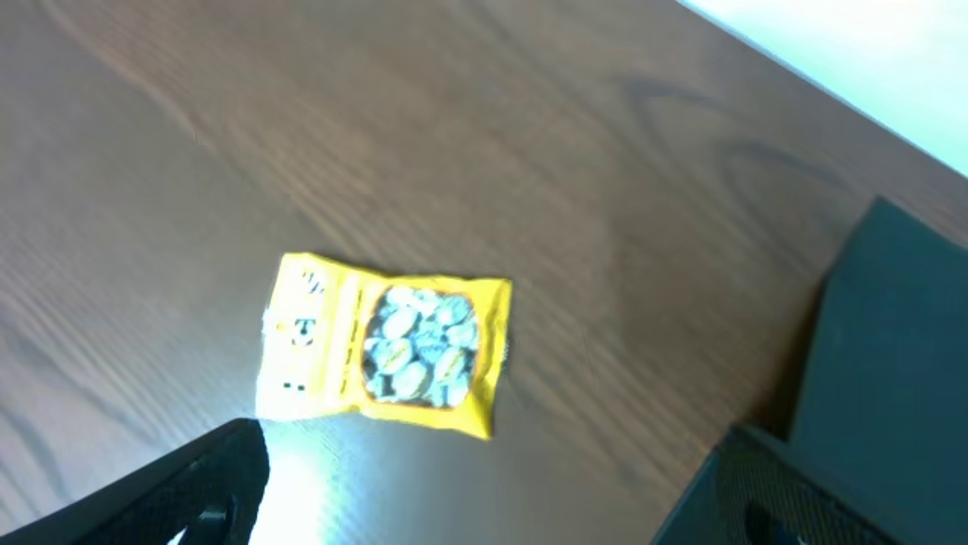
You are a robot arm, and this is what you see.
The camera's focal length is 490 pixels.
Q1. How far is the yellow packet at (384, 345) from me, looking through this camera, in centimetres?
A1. 33.0 centimetres

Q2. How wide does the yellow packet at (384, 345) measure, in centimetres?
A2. 9.4 centimetres

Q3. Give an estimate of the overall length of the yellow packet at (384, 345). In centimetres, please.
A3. 17.2 centimetres

